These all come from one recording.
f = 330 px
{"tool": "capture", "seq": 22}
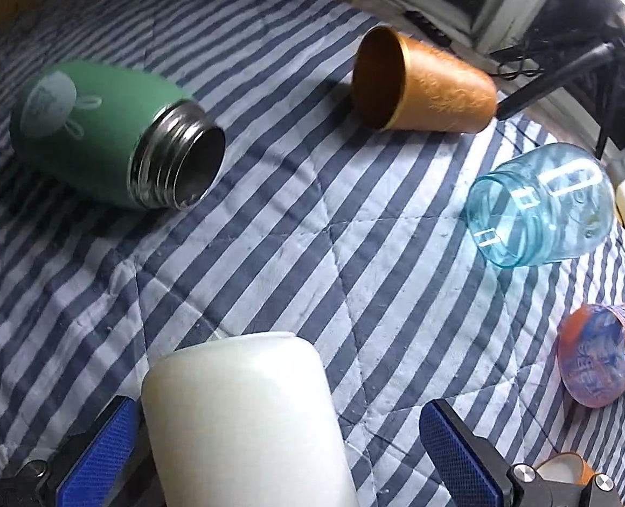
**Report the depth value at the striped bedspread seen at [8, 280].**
Approx. 14.4 centimeters

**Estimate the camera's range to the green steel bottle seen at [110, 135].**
Approx. 12.2 centimeters

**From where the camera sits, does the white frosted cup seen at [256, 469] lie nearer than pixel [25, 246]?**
Yes

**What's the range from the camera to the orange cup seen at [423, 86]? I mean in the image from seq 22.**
Approx. 17.0 centimeters

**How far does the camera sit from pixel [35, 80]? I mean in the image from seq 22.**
Approx. 12.1 centimeters

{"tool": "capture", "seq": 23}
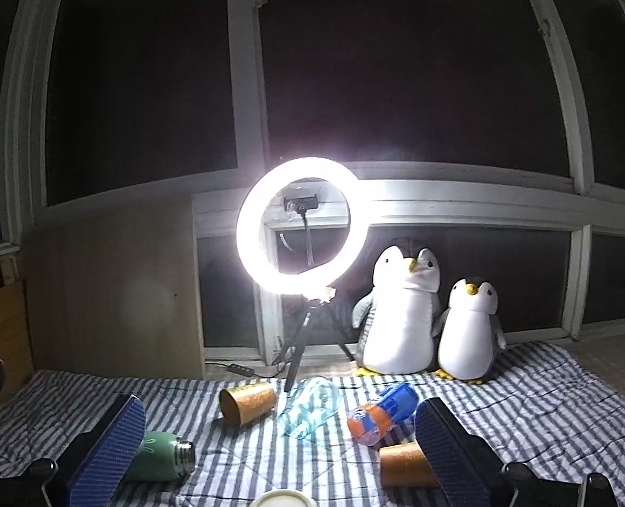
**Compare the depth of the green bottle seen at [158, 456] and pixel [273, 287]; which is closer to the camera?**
The green bottle seen at [158, 456]

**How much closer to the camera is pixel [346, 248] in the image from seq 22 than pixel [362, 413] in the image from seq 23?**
27.1 centimeters

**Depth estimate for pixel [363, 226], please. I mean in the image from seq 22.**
Approx. 19.1 centimeters

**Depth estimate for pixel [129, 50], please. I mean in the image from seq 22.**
Approx. 23.0 centimeters

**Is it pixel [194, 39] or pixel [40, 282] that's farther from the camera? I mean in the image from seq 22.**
Pixel [194, 39]

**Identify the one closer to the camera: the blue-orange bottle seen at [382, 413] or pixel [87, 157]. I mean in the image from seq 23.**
The blue-orange bottle seen at [382, 413]

